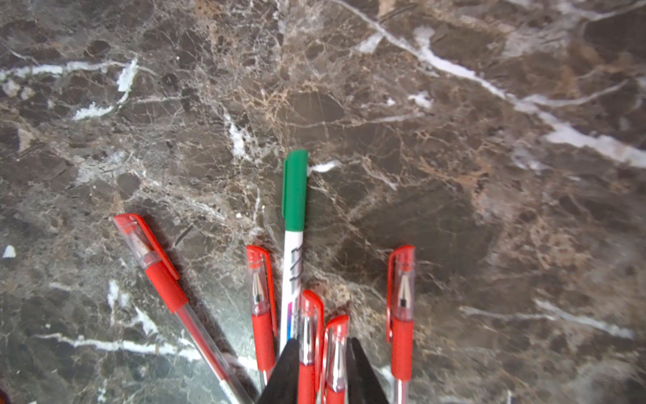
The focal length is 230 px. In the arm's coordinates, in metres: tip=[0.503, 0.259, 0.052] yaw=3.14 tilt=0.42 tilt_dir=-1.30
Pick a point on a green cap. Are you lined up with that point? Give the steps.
Green cap: pixel (294, 188)
Going straight down, the gripper lands at: (326, 290)
Gap right in the image ≈ -0.016 m
Gap up in the image ≈ 0.056 m
Image right, in the arm's axes = (cos(yaw), sin(yaw)) = (cos(3.14), sin(3.14)) = (-1.000, 0.002)
Image up, in the arm's axes = (-sin(yaw), cos(yaw)) = (-0.002, -1.000)
Move = gap right × image right + gap up × image up = -0.016 × (-1.000, 0.002) + 0.056 × (-0.002, -1.000) = (0.016, -0.056) m
New position = tip + move = (0.503, 0.259) + (0.016, -0.056) = (0.519, 0.203) m
Distance to move = √(0.016² + (-0.056)²) = 0.058 m
Lined up (within 0.02 m)? 0.058 ≥ 0.02, so no
